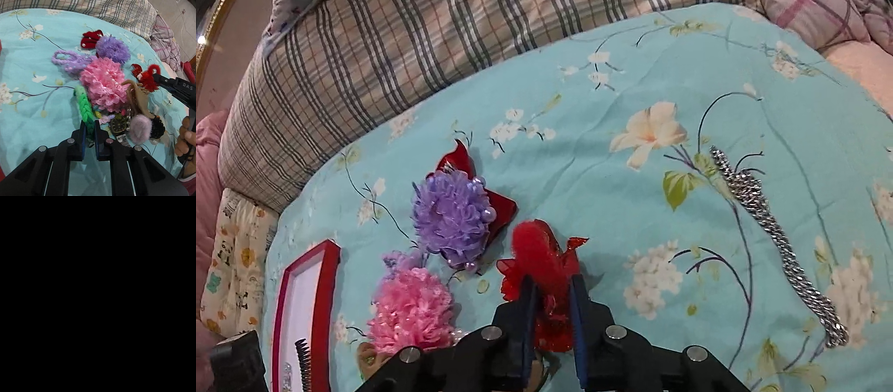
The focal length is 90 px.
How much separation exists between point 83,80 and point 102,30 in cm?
23.8

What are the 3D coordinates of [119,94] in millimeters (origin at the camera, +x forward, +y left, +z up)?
(124, -29, 4)

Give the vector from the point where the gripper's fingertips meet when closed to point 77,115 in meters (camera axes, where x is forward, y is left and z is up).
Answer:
(0.009, 0.020, 0.009)

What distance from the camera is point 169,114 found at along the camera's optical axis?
0.23 metres

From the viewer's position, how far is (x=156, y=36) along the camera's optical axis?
0.48 meters

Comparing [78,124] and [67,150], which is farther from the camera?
[78,124]

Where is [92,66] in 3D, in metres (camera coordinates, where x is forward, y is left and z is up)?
(0.153, 0.009, 0.053)

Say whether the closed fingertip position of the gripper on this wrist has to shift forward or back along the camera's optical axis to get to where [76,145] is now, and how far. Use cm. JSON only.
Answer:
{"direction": "back", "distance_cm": 5.5}

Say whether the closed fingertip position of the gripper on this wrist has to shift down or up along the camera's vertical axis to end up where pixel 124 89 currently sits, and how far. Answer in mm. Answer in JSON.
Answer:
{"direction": "up", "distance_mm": 47}

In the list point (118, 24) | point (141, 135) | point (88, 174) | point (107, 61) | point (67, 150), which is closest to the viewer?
point (67, 150)

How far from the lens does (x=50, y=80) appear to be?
0.15m

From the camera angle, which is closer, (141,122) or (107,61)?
(141,122)

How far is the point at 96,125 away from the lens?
0.10 meters

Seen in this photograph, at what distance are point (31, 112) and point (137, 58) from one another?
328 mm

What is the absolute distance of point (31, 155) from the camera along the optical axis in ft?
0.17

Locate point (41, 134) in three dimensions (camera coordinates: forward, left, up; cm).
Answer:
(10.8, 7.9, -5.3)

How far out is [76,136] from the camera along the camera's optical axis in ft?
0.28

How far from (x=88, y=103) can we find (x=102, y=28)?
0.30 meters

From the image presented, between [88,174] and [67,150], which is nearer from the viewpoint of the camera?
[67,150]

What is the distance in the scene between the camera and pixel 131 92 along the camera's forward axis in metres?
0.12

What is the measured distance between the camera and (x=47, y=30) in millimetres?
181

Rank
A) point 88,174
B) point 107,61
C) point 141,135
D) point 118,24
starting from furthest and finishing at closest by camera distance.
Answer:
point 118,24 → point 107,61 → point 141,135 → point 88,174

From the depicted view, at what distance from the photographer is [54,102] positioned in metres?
0.14

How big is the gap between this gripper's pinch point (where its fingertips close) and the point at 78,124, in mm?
17

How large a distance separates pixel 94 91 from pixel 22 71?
5.63 inches

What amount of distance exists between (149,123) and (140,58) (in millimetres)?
261

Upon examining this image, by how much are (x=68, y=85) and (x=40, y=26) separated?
0.703 feet
